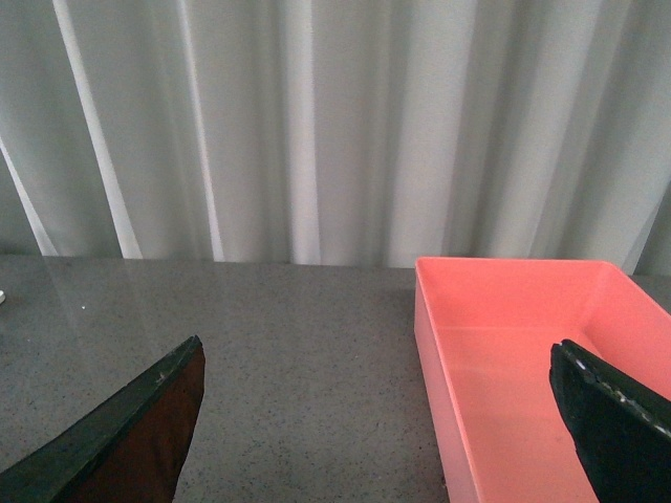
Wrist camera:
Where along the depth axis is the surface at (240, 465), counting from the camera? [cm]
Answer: Relative to the camera, the surface at (240, 465) sits at a depth of 39.0 cm.
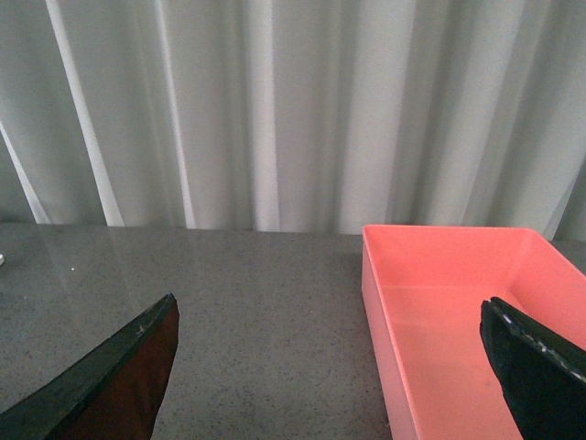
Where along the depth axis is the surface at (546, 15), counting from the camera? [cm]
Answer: Relative to the camera, the surface at (546, 15) sits at a depth of 52.1 cm.
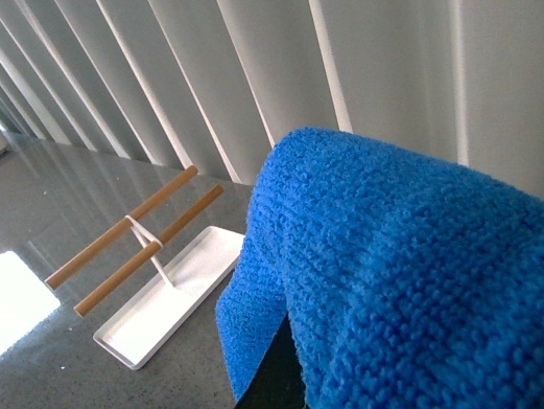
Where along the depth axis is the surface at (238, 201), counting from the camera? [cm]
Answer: Relative to the camera, the surface at (238, 201) sits at a depth of 79.2 cm.
